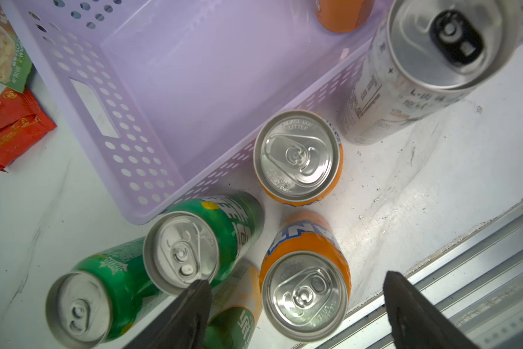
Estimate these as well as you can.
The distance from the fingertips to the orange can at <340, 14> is 0.23 m.
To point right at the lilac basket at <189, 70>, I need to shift 0.11 m left and 0.09 m up.
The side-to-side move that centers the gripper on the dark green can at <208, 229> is 0.05 m left.
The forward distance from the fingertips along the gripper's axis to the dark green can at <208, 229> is 0.04 m.
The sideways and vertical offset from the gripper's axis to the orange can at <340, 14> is 0.06 m right and 0.13 m up.
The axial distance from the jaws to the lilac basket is 0.20 m.
